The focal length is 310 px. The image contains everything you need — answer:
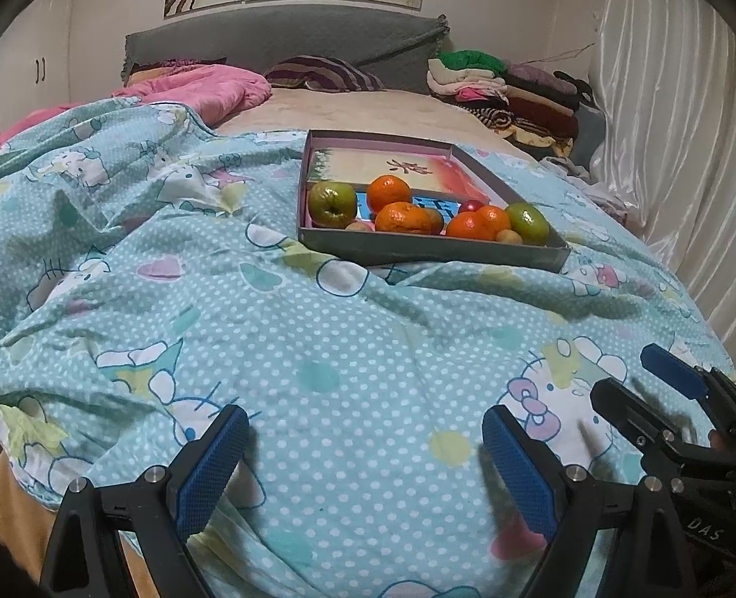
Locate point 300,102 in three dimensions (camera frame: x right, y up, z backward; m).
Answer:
(-0.222, 0.666, -0.878)

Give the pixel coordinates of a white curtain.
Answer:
(685, 170)

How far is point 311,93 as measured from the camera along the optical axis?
1.10 m

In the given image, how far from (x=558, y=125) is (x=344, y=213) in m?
1.90

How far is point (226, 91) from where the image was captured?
0.64m

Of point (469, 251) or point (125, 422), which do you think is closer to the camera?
point (125, 422)

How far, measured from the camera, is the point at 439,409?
0.14m

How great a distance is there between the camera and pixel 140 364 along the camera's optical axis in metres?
0.14

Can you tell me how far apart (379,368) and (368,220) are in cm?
15.7

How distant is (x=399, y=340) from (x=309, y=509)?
0.10m

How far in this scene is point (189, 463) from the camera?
0.07 metres

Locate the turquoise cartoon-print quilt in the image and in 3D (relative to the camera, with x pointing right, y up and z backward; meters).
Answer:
(280, 332), at (-0.043, -0.016, -0.149)

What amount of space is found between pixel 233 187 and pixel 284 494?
26.3 cm

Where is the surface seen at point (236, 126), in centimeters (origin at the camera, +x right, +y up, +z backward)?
(-28.1, 37.6, -55.3)

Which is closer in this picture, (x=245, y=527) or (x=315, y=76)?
(x=245, y=527)

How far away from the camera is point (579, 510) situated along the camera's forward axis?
4.8 centimetres

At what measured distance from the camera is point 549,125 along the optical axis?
139.3 cm

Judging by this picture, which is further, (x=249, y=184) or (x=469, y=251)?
(x=249, y=184)

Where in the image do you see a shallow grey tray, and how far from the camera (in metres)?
(422, 252), 0.207 metres

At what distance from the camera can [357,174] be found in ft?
1.06
